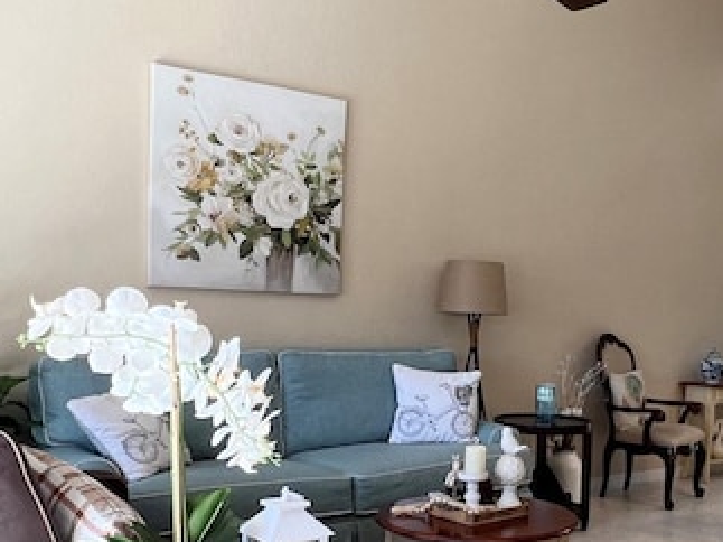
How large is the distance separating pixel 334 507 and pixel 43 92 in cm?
214

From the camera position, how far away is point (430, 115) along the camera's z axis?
5.28 metres

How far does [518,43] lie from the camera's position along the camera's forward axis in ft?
18.3

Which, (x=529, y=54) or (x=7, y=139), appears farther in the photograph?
(x=529, y=54)

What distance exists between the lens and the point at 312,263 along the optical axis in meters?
4.86

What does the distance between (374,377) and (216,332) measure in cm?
80

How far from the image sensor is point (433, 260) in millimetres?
5277

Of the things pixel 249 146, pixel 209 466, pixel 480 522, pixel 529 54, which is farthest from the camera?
pixel 529 54

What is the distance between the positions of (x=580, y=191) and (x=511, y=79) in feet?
2.81

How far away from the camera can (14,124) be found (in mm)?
4186

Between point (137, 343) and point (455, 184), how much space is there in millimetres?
3912

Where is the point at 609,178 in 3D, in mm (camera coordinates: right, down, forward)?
(1635, -615, 5988)

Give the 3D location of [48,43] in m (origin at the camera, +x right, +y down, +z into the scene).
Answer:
(-1.30, -0.95, 4.25)

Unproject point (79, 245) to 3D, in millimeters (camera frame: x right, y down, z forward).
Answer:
(-1218, -101, 4321)

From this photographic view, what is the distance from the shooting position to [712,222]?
6.53 m

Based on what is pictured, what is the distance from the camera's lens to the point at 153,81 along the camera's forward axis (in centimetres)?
446

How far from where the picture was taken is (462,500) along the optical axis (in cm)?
324

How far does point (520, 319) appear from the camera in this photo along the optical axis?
562cm

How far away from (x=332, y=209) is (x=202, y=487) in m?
1.78

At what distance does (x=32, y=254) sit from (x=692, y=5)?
461cm

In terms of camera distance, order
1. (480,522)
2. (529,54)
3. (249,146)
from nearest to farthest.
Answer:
1. (480,522)
2. (249,146)
3. (529,54)

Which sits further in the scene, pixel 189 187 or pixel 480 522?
pixel 189 187

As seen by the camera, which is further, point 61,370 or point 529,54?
point 529,54
